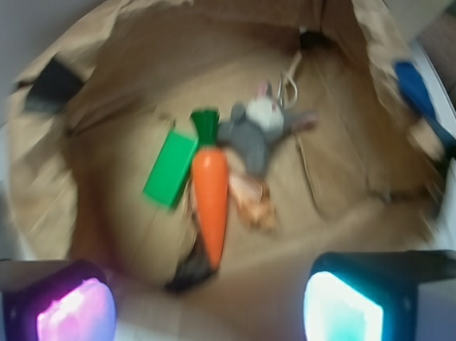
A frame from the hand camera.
A sideways reach starts at the green block at (167, 180) and ends at the grey plush bunny. Which image direction is that, left or right?
Options: left | right
=> right
If a push sent the green block at (167, 180) sliding toward the grey plush bunny, which direction would it head from the camera's viewpoint, left or right?
Options: right | left
=> right
Suppose the gripper picks items starting from the bottom of the frame and working up. Which of the grey plush bunny or the green block at (167, 180) does it pick first?
Options: the green block | the grey plush bunny
=> the green block
